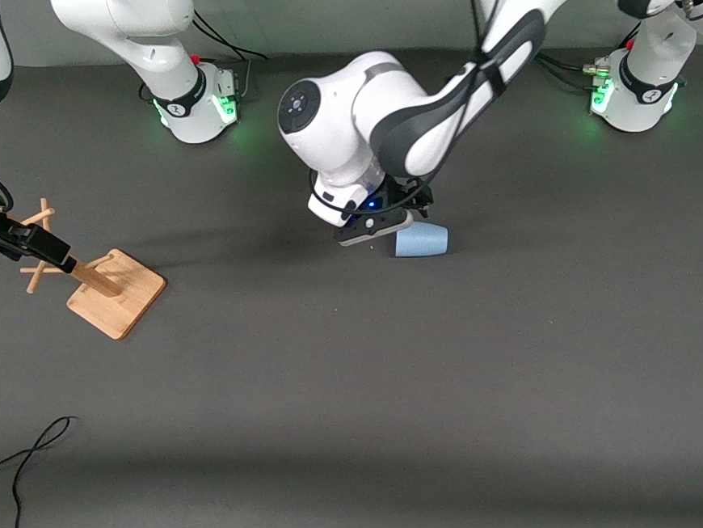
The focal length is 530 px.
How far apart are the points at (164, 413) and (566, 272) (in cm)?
86.4
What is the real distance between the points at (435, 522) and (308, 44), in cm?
115.4
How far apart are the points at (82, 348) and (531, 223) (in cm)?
98.7
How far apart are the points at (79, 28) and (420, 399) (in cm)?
93.7
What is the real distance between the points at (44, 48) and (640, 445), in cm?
168.1
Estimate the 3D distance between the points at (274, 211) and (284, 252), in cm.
10.8
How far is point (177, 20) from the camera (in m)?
0.95
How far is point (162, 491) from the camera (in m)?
0.99
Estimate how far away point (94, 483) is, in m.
1.00
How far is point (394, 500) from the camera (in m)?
0.97
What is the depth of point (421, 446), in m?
1.00
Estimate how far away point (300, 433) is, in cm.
102.1
